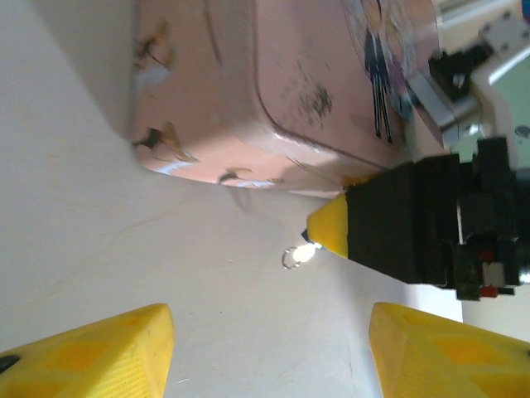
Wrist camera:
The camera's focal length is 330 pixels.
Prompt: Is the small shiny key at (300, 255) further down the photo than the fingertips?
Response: No.

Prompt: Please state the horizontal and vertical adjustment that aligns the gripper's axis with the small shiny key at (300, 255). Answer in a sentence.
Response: Go 2.5 cm right and 8.1 cm down.

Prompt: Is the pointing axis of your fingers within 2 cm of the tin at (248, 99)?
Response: No.

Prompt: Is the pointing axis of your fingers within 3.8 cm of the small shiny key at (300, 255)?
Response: No.

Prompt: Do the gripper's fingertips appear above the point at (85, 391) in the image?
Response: Yes.

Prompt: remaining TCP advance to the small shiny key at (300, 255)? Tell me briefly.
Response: About 14.4 cm along the axis.

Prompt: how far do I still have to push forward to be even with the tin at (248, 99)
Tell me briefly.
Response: 4.5 cm in the pointing direction.

